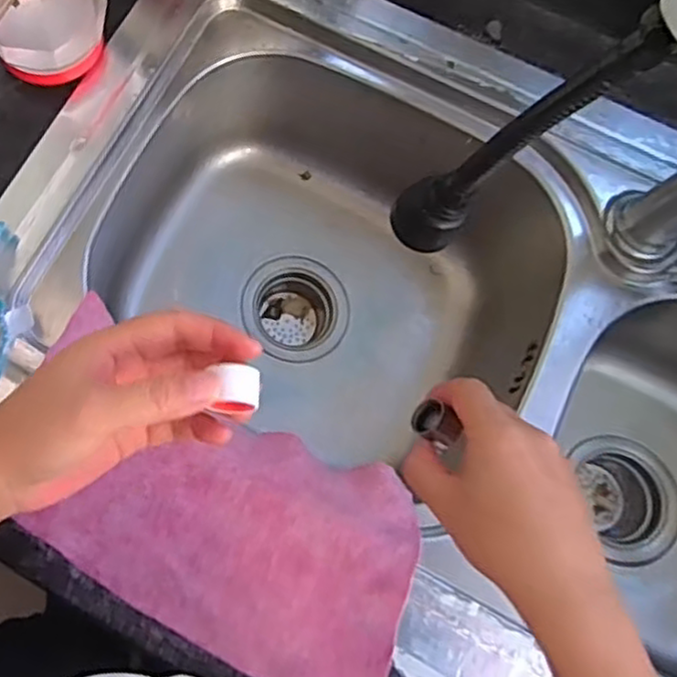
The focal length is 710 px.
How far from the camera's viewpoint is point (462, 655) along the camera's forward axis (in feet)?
1.742

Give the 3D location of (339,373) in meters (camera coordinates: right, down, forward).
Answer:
(-0.005, 0.032, 0.754)

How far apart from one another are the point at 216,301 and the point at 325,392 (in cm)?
14.4

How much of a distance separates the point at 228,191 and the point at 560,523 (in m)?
0.483

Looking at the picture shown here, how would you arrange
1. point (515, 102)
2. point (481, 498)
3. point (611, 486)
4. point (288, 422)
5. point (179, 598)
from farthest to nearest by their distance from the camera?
point (611, 486), point (288, 422), point (515, 102), point (179, 598), point (481, 498)

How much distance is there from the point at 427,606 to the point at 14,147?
451 millimetres

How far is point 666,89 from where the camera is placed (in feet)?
2.237

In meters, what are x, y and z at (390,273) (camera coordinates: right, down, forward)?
(0.048, -0.072, 0.773)

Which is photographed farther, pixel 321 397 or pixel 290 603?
pixel 321 397

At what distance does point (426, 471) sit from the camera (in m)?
0.427

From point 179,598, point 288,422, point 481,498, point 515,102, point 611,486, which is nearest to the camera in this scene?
point 481,498

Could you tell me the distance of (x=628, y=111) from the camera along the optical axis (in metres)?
0.644

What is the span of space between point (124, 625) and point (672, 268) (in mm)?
493

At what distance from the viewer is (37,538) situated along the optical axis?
475 mm

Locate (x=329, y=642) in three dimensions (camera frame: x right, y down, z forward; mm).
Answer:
(-13, 195, 507)

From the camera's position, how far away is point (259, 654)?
0.494 meters

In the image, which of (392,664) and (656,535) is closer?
(392,664)

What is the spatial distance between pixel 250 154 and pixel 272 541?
0.414 metres

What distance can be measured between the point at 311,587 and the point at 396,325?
0.324 metres

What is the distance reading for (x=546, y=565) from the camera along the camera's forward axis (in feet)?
1.198

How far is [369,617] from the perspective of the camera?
517mm

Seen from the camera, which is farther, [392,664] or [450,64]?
[450,64]

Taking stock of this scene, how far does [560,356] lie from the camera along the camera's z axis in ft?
2.058
